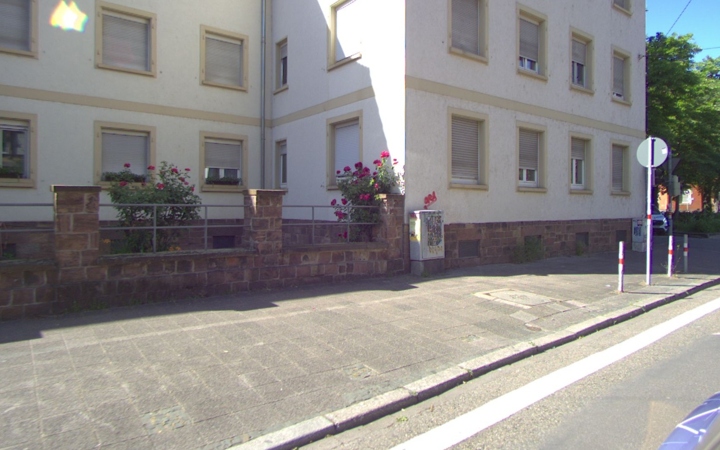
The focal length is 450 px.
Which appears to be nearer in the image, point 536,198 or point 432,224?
point 432,224

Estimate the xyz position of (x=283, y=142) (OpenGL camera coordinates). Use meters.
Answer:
(-2.39, 2.49, -13.95)

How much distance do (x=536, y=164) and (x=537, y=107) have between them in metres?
1.49

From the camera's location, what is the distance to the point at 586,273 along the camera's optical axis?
10.6 metres

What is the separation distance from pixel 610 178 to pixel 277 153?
10.8 meters

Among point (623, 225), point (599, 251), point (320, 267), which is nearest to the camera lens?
point (320, 267)

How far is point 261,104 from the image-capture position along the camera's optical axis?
13.9 metres

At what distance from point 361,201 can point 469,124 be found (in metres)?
3.59

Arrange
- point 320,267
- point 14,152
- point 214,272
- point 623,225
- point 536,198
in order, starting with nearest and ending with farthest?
1. point 214,272
2. point 320,267
3. point 14,152
4. point 536,198
5. point 623,225

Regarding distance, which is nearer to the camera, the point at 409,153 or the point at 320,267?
the point at 320,267

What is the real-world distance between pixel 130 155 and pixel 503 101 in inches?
387

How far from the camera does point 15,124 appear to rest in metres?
10.1

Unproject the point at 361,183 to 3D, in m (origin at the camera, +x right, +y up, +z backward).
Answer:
(0.02, 0.83, -9.52)

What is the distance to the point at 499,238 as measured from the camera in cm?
1159

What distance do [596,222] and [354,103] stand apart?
880 cm

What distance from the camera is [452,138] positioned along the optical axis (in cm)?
1041

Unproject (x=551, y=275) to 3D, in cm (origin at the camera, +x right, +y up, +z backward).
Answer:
(410, -103, -1019)

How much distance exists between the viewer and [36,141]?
10242 mm

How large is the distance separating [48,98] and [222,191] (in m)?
4.91

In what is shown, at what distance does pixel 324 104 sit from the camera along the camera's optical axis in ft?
38.8

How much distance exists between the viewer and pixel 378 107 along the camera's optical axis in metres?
10.2

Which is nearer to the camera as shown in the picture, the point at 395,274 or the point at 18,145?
the point at 395,274

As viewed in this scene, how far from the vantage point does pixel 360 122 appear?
10.7 metres
